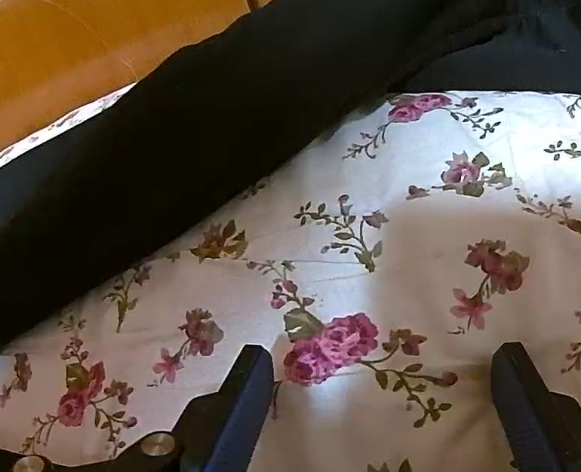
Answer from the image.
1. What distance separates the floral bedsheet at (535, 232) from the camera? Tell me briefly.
That's 13.0 centimeters.
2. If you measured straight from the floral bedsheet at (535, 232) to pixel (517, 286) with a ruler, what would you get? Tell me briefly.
roughly 2.2 centimeters
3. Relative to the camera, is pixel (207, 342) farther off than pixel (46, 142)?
No
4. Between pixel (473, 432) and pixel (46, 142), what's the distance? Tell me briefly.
approx 38.5 centimeters
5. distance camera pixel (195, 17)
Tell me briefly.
Its depth is about 37.0 centimeters.
